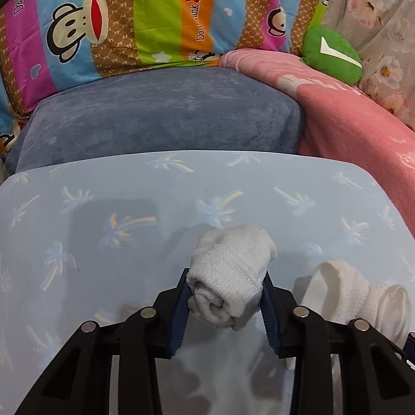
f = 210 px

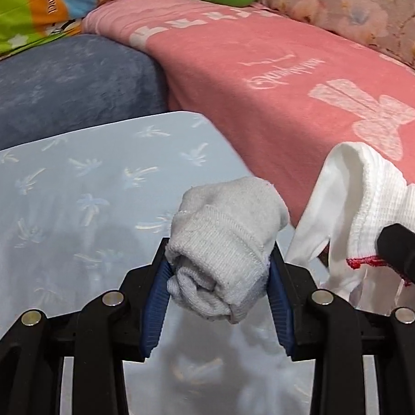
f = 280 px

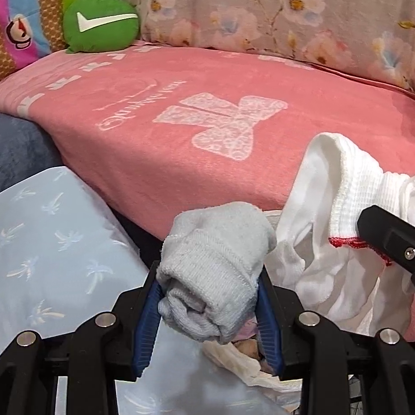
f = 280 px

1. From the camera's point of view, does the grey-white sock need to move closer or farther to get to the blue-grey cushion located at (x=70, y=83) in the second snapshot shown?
farther
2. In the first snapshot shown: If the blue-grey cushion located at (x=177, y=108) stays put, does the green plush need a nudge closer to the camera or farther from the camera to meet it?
closer
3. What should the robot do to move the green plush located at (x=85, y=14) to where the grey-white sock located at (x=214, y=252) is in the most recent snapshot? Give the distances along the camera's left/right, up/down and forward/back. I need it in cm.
53.4 cm right, 80.2 cm down and 80.5 cm back
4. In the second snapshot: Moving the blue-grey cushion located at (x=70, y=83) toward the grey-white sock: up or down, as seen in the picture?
down
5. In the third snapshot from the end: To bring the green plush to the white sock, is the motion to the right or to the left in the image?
left
